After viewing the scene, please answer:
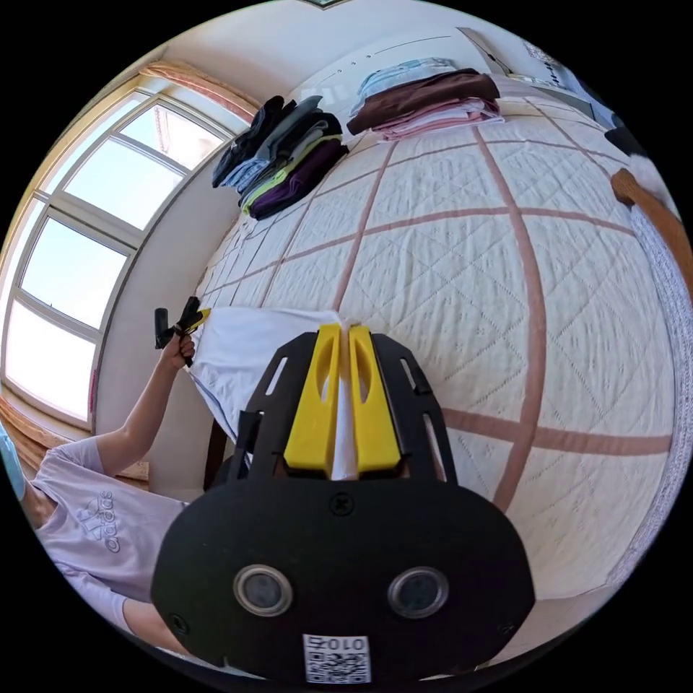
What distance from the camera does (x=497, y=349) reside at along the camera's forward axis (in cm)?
11.0

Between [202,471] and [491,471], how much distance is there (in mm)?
1925

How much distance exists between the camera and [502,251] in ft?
0.40

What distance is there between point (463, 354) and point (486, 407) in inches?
1.52

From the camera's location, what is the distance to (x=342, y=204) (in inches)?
11.47

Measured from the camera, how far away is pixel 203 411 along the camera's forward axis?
49.63 inches

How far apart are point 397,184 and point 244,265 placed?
0.45 m

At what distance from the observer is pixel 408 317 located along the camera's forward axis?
15.6 centimetres

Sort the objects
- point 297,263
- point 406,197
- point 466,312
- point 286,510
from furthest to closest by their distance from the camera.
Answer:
point 297,263 > point 406,197 > point 466,312 > point 286,510

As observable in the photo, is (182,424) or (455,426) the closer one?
(455,426)

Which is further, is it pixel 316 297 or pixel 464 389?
pixel 316 297

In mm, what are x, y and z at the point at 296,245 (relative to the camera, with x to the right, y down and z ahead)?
(-89, -193, 329)

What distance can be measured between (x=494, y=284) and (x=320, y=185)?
0.49m

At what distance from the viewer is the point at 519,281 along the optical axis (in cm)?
10.9

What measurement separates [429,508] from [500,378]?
0.327ft

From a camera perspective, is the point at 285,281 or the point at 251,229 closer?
the point at 285,281

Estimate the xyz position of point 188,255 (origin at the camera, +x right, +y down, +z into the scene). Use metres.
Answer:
(-1.033, -0.638, 1.000)

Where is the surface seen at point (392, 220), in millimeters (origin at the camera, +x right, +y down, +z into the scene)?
(55, -157, 207)

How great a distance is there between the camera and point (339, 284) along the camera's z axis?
0.723 ft

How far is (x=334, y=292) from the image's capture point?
221 mm

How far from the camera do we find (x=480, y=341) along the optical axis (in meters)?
0.12

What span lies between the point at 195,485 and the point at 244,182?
6.605 feet

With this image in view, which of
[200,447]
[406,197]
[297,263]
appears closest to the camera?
[406,197]
